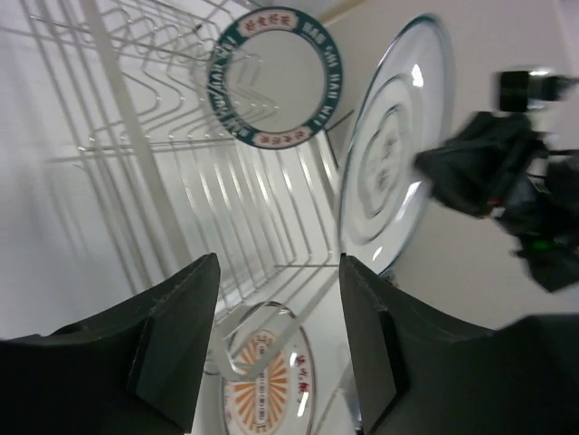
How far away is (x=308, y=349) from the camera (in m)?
0.530

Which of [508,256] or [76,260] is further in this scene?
[508,256]

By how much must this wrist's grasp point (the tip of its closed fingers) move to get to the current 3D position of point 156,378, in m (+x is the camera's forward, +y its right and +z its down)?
(-0.065, -0.026, 0.020)

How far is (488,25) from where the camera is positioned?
83.0 centimetres

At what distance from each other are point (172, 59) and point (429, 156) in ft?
1.120

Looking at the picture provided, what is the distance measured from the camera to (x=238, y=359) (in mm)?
409

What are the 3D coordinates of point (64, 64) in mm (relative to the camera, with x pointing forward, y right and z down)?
(318, -207, -139)

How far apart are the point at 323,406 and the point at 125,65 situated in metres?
0.545

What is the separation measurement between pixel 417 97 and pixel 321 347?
0.461 m

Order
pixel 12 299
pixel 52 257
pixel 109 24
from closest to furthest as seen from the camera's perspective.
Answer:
pixel 12 299, pixel 52 257, pixel 109 24

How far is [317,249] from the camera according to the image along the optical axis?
66.9 centimetres

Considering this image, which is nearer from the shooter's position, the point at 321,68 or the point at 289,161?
the point at 321,68

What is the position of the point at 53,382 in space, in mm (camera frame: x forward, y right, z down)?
(51, -35, 24)

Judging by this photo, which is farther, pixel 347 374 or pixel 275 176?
pixel 347 374

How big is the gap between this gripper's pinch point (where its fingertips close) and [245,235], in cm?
34.4

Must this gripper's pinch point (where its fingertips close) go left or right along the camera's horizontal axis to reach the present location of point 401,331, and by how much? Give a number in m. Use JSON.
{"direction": "right", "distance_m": 0.028}

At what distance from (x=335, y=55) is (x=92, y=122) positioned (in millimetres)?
287

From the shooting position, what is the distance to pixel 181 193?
403 millimetres

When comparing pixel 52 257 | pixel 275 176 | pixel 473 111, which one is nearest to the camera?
pixel 52 257

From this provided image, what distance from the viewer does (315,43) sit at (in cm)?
44.7

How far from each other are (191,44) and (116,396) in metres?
0.515

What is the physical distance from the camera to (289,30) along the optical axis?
45.8 cm

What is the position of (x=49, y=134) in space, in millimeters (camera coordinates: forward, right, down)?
(290, -202, -69)

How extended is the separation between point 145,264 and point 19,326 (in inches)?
4.43

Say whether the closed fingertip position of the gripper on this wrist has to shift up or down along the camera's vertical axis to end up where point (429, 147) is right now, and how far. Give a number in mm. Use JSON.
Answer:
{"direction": "up", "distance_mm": 77}

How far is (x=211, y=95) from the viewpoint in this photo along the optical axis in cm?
47.7

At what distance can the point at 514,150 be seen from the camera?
319 millimetres
